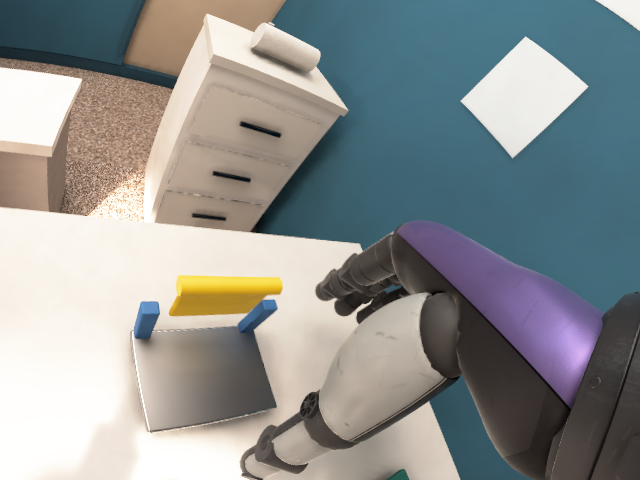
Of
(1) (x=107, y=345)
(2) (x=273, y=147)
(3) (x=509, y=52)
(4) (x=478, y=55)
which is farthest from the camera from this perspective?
(2) (x=273, y=147)

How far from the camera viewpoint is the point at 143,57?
5.746 ft

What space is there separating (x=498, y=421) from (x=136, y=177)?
5.585ft

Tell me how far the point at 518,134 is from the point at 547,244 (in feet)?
1.019

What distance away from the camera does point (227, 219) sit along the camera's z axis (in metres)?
1.384

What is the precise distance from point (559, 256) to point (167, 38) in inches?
99.00

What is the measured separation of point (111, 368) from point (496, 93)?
104.8 cm

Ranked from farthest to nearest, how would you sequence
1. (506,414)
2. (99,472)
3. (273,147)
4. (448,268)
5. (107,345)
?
(273,147)
(107,345)
(99,472)
(448,268)
(506,414)

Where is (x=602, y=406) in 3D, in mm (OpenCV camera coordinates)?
(71, 42, 46)

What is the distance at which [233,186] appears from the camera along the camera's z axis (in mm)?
1219

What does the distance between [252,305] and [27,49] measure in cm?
256.3

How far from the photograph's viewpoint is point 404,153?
1.004 meters

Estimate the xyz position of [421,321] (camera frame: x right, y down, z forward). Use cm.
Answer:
(4.2, 3.4, 12.1)

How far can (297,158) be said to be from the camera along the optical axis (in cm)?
121.4

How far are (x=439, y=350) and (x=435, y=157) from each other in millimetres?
914

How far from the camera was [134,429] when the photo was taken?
0.693 ft

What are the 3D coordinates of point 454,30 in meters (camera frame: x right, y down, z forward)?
(0.473, -0.737, 0.845)

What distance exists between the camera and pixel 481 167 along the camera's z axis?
79.3cm

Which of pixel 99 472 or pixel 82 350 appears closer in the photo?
pixel 99 472

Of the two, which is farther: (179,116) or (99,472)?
(179,116)

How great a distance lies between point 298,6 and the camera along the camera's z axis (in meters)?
1.640

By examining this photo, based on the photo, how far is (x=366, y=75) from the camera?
1.157m

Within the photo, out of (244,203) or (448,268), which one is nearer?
(448,268)
